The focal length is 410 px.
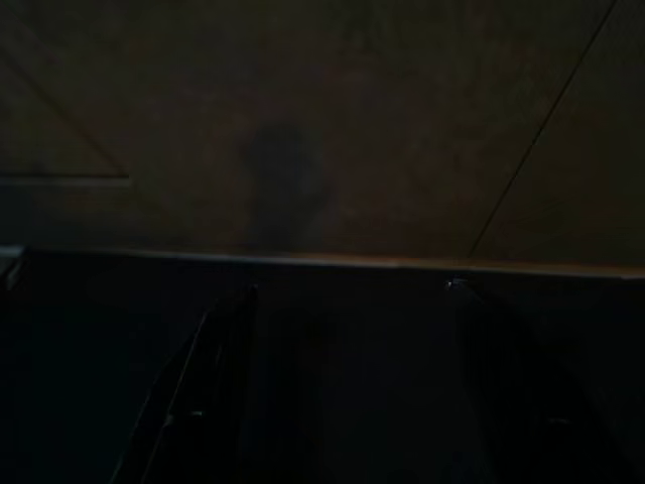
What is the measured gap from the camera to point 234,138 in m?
0.441

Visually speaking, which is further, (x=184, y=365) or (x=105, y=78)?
(x=105, y=78)

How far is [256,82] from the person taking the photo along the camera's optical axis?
1.233 feet

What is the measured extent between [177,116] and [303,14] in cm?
17.6

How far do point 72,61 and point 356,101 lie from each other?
26.5cm

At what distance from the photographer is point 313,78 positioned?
368 mm

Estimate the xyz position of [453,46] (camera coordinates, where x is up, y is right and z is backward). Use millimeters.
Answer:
(156, 108, -335)

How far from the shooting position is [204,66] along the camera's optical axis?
366mm

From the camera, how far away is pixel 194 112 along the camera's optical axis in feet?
1.357

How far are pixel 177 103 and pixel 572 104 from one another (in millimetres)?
378

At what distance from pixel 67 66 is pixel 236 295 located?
0.389 meters

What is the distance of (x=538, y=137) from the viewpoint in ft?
1.349

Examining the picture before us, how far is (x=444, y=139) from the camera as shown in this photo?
1.381ft

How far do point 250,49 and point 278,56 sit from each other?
2.5cm

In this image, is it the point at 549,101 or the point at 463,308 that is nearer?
the point at 463,308

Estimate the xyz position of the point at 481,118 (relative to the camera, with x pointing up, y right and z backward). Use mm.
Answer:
(114, 155, -396)

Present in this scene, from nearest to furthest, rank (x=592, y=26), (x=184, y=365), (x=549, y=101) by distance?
(x=184, y=365)
(x=592, y=26)
(x=549, y=101)

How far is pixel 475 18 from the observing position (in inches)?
12.32

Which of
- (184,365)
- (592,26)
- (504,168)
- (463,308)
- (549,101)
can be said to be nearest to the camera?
(184,365)

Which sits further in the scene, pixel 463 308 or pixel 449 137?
pixel 449 137

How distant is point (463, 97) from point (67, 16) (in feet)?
1.139

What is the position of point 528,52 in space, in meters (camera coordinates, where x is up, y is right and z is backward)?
(0.151, 0.171, -0.335)

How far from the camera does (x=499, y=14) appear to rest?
0.310 meters
